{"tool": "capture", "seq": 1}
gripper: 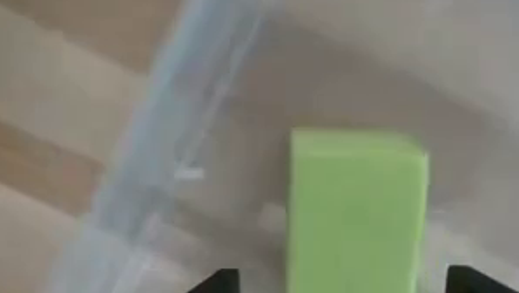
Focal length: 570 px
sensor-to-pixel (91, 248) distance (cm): 16.4
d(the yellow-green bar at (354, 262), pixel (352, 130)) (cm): 4.3
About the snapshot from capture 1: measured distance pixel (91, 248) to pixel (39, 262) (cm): 1.6
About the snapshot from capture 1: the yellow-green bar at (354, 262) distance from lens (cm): 12.5
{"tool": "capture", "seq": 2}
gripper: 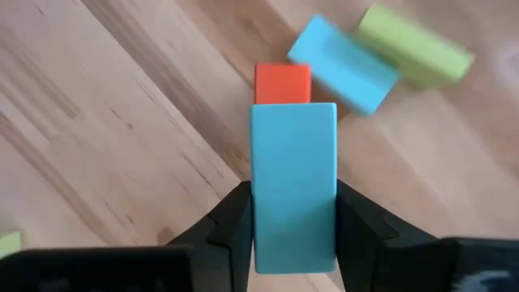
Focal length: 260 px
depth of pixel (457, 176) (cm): 17.2
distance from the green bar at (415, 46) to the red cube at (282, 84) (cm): 9.2
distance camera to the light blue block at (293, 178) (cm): 9.1
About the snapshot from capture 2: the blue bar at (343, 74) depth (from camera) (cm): 15.6
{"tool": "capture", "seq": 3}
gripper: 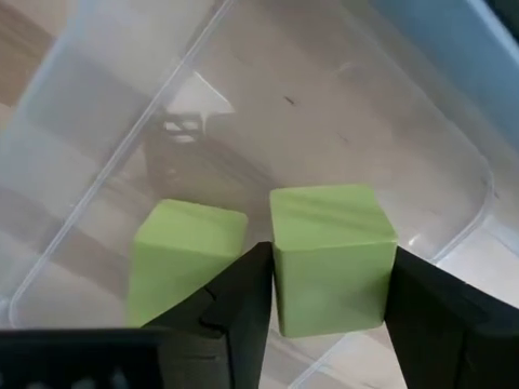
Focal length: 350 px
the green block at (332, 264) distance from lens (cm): 8.4
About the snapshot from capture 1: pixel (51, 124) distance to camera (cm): 15.8
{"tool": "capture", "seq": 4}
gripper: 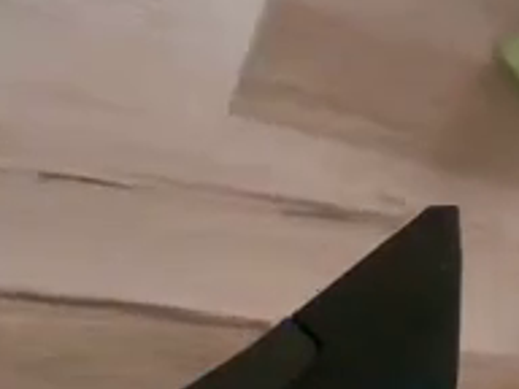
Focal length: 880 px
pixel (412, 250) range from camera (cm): 9.2
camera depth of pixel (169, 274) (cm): 23.9
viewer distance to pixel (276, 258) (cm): 23.9
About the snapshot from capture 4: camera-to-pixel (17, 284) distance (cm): 23.7
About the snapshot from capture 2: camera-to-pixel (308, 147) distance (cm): 9.1
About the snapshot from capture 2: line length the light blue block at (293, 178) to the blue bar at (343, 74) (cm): 9.2
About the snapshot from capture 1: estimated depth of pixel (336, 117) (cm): 15.4
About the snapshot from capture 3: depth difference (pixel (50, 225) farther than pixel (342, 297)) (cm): 4.5
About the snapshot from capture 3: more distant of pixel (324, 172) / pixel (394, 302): pixel (324, 172)
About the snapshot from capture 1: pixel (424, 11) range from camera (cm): 14.8
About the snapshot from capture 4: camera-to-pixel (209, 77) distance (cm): 21.3
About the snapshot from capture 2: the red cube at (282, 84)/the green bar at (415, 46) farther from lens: green bar
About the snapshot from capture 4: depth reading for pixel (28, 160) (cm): 22.1
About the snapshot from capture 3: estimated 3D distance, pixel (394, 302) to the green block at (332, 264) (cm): 1.9
